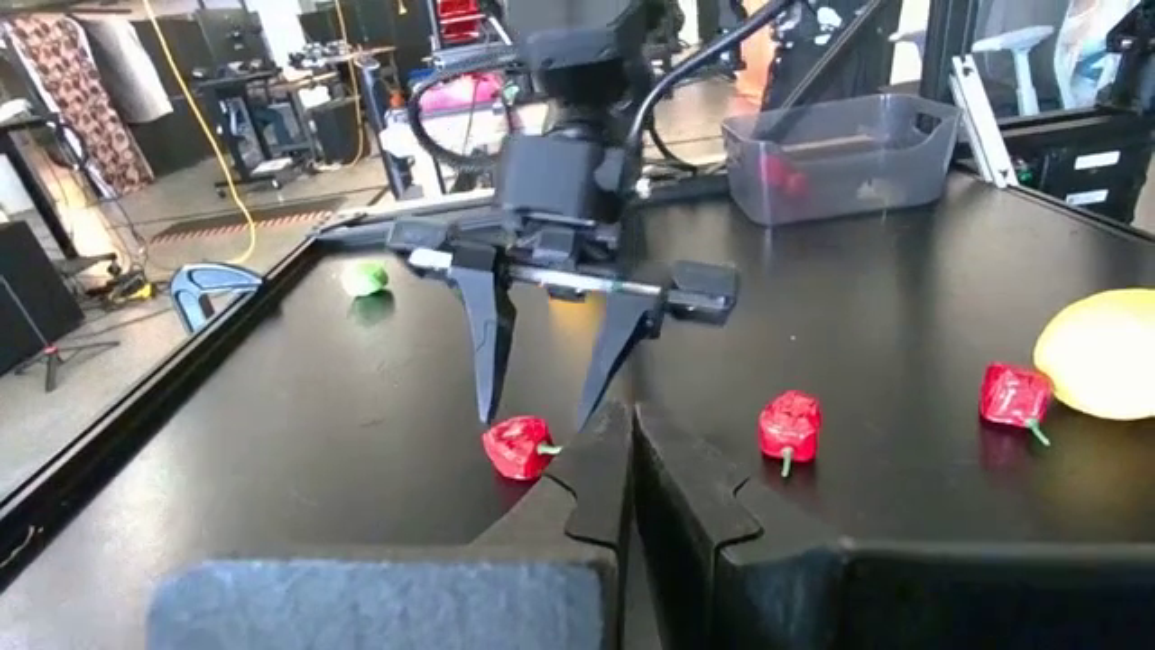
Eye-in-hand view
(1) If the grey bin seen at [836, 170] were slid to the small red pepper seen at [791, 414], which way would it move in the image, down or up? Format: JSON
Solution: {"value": "down"}
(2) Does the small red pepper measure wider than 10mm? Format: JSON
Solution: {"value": true}
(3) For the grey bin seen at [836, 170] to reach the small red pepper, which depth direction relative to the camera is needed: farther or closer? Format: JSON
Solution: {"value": "closer"}
